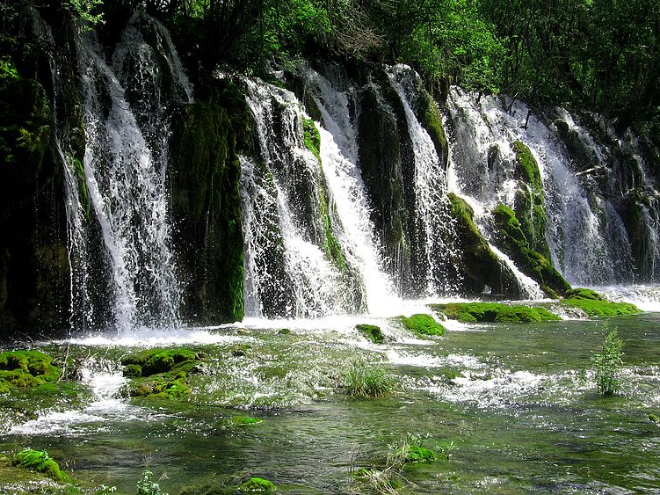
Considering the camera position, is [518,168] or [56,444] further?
[518,168]

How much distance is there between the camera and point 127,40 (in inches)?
728

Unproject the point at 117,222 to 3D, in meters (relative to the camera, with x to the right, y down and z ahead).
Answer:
(-4.67, -0.56, 15.96)

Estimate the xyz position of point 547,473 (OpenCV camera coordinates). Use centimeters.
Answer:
(215, 222, 714)

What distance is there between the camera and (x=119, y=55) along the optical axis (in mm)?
18010

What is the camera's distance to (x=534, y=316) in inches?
821

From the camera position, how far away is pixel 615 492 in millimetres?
6601

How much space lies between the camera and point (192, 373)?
11301mm

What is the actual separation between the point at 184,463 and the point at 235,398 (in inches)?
122

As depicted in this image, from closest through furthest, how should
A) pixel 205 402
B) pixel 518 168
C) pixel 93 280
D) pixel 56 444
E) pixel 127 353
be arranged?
pixel 56 444, pixel 205 402, pixel 127 353, pixel 93 280, pixel 518 168

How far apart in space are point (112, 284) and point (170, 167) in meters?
3.17

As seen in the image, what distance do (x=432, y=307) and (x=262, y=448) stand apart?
13.6 metres

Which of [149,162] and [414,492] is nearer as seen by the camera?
[414,492]

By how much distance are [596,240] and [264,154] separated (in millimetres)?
19482

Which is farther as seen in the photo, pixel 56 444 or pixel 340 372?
pixel 340 372

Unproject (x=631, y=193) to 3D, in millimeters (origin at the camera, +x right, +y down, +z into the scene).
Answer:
(14632, -2602, 35223)

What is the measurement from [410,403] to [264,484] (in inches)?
164

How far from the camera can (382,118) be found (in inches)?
968

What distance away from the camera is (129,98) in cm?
1745

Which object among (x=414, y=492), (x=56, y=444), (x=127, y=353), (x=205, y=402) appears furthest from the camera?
(x=127, y=353)

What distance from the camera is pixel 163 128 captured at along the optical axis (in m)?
17.2

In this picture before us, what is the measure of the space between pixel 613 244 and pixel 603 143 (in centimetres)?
656

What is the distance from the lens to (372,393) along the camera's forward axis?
10.8 metres
